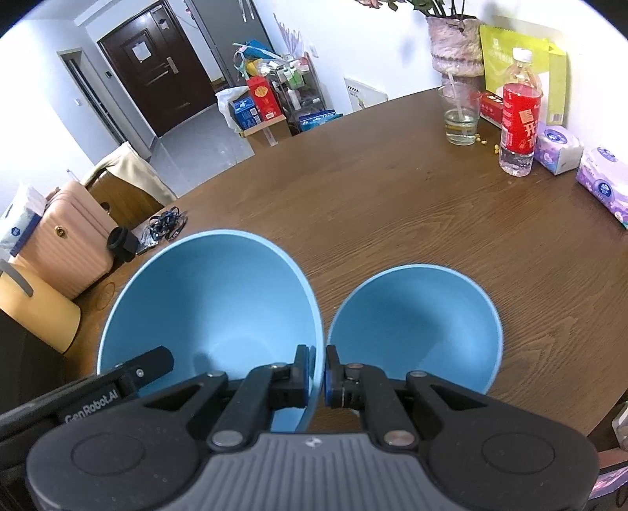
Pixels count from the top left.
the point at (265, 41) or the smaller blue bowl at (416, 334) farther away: the point at (265, 41)
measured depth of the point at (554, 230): 32.1 cm
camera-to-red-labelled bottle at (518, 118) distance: 30.6 cm
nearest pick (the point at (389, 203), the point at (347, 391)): the point at (347, 391)
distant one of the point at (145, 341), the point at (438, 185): the point at (438, 185)
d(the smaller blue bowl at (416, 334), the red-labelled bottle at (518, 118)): 36.8 cm
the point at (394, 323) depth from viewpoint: 25.6 cm
